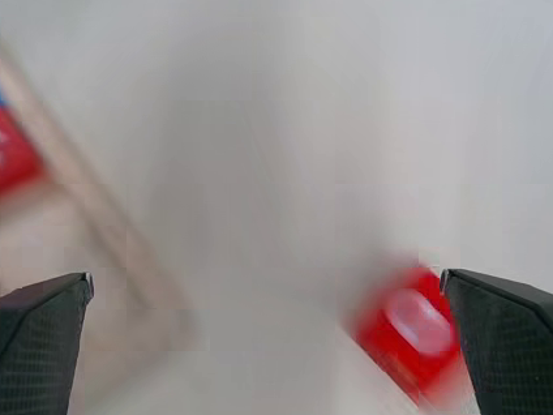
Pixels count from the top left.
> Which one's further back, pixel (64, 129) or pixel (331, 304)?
Farther: pixel (64, 129)
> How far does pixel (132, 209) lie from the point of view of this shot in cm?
I'd estimate 17.3 centimetres.
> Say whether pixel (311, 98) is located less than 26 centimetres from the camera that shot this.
yep
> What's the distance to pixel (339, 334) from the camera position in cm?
Roughly 15.4 centimetres from the viewpoint.
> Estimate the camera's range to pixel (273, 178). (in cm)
That's 18.5 centimetres.
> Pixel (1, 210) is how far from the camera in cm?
The camera is 16.7 centimetres from pixel (1, 210).
